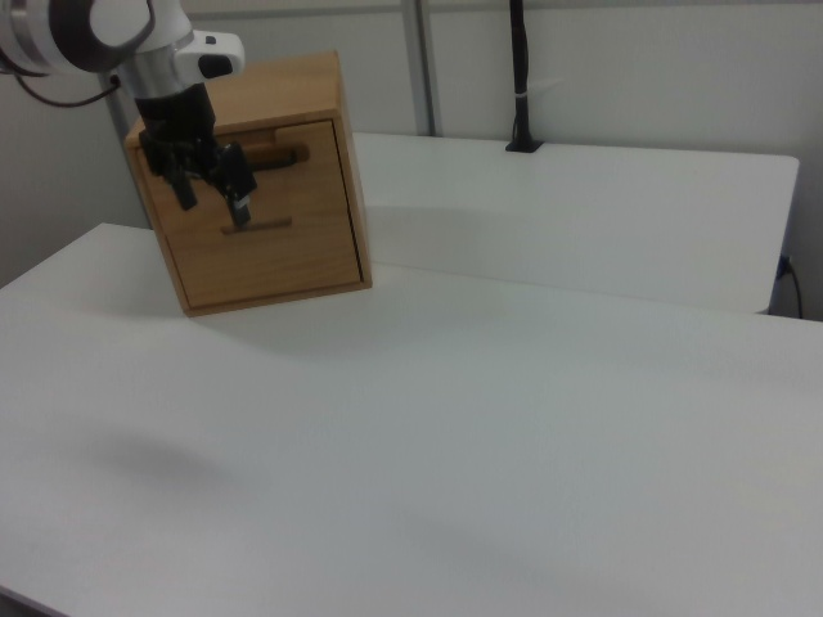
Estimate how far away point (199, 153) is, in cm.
85.5
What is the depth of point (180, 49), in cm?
78.0
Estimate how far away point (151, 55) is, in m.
0.767
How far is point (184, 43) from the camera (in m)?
0.783
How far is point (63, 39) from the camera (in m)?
0.665
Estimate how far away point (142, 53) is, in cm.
76.4
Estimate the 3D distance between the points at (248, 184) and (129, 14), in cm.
22.2
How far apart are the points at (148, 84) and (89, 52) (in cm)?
10.5
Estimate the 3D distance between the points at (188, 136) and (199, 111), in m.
0.030
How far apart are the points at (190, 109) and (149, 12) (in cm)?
11.9
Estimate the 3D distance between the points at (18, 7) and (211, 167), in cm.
25.4
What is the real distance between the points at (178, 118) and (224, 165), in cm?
6.6
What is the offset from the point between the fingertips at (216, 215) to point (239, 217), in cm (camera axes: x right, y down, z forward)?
3.6, 0.7, -3.8
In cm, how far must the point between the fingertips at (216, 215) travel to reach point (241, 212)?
6.0
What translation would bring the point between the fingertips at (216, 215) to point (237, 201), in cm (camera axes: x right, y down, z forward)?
3.7, -0.9, -5.5
